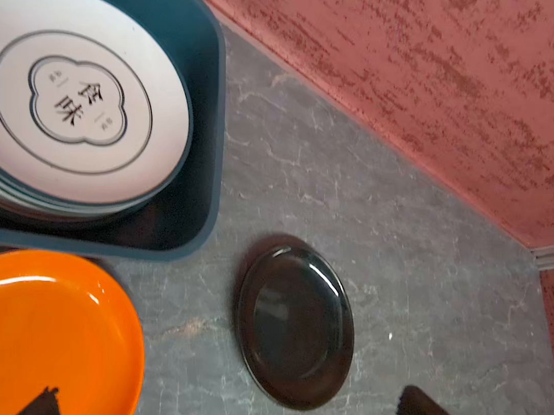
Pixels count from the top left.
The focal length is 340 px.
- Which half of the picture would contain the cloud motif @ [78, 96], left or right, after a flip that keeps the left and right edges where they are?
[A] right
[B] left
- [B]
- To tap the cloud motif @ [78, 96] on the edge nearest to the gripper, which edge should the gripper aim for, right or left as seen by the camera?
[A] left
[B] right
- [B]
